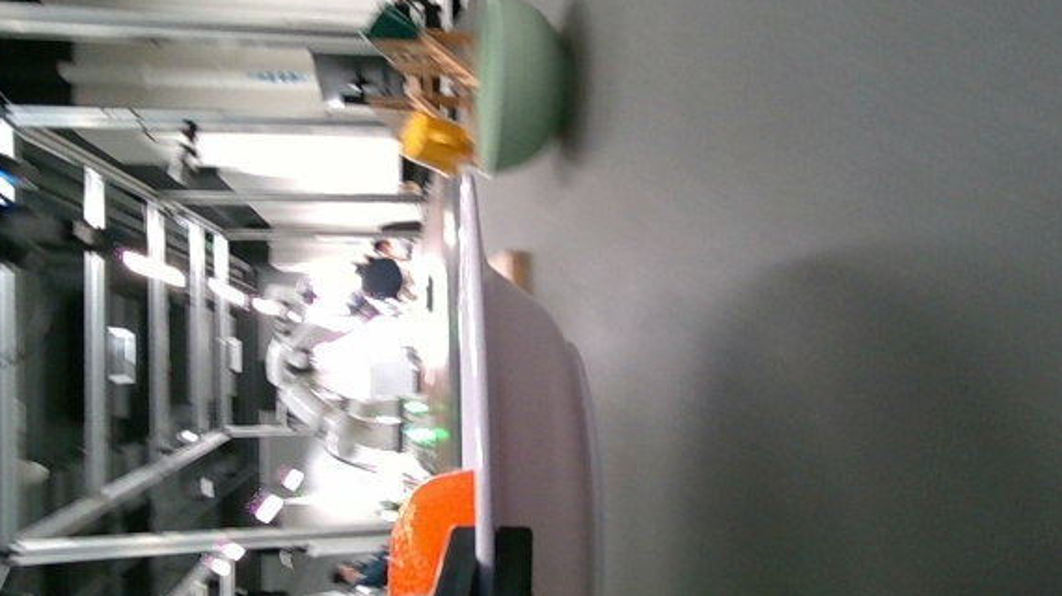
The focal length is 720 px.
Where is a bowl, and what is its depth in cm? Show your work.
Pixel: (520, 51)
Edges: (522, 0), (522, 162)
Apparent span = 162 - 0 = 162 px
Actual span ~ 11.0 cm
Depth = focal length * actual span / apparent span = 720 * 11.0 / 162 = 48.9 cm
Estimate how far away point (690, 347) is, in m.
0.31
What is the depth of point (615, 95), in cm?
40.9
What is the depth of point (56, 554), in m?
1.95
